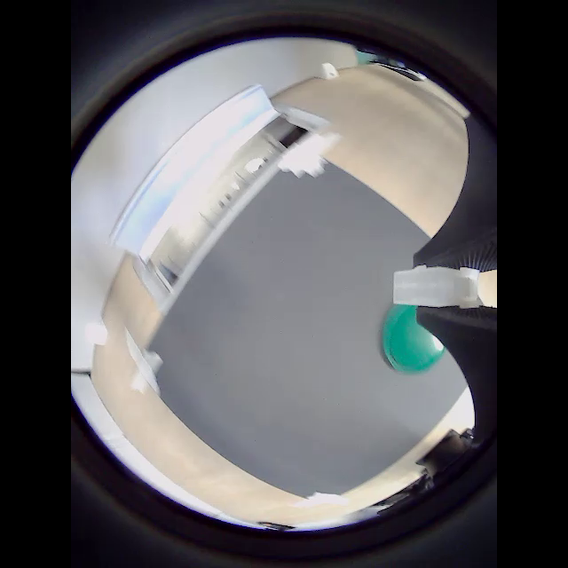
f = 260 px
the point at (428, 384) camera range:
0.22 meters
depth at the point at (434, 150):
0.25 meters
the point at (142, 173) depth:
0.22 meters
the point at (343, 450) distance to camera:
0.22 meters
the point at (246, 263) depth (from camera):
0.27 meters
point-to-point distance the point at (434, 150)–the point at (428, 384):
0.32 meters
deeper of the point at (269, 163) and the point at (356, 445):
The point at (269, 163)
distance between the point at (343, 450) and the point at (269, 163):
0.38 meters
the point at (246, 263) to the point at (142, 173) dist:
0.19 meters
